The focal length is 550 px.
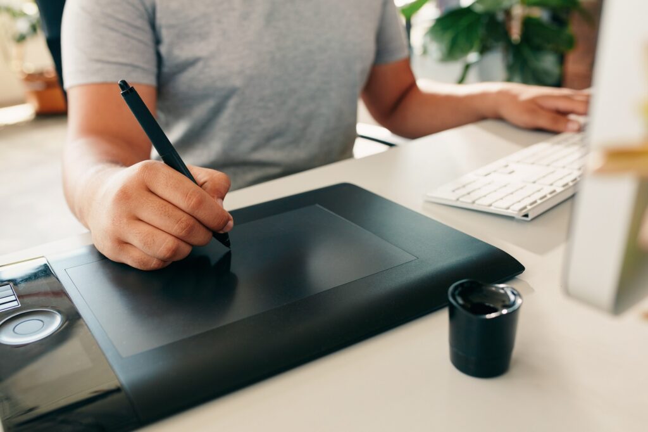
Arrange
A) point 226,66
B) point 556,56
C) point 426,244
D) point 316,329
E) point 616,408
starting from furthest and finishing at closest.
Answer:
1. point 556,56
2. point 226,66
3. point 426,244
4. point 316,329
5. point 616,408

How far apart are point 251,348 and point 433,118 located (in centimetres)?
84

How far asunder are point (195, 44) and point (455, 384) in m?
0.74

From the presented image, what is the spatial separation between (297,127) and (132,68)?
0.32 meters

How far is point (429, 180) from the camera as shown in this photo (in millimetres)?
768

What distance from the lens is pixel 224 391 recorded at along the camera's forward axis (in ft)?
1.25

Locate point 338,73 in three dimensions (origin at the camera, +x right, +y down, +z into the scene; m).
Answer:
(0.03, -0.28, 1.08)

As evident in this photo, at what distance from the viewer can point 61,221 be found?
253 cm

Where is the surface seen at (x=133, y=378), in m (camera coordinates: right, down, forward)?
(-0.13, 0.11, 0.38)

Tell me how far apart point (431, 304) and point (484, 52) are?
1.86 m

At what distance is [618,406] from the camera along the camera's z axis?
0.36 m

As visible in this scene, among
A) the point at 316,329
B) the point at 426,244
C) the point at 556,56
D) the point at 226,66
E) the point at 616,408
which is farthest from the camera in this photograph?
the point at 556,56

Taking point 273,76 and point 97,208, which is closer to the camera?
point 97,208

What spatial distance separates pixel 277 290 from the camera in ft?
1.56

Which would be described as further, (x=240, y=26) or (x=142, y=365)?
(x=240, y=26)

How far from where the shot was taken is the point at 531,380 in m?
0.39

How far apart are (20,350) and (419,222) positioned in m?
0.39

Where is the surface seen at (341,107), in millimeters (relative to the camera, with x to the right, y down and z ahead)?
(35, -218, 1105)

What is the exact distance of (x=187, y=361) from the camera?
0.39m

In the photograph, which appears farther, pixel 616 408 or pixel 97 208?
pixel 97 208

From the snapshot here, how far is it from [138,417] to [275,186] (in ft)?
1.50

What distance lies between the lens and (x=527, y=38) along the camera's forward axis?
1989 millimetres

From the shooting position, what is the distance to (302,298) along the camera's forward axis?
0.46 metres
